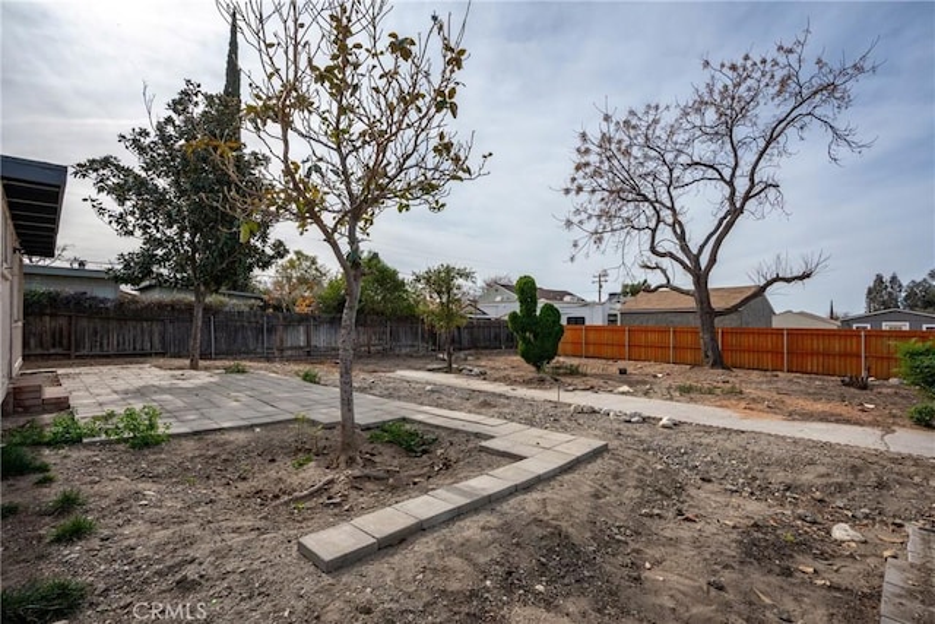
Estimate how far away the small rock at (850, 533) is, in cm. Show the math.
Opposite edges: (830, 535), (863, 536)
Physical size ~ 21.4 cm
Apparent size = sqrt((863 - 830)**2 + (536 - 535)**2) = 33 px
Focal length ~ 430 px
Depth = focal length * physical size / apparent size = 430 * 21.4 / 33 = 278.8 cm
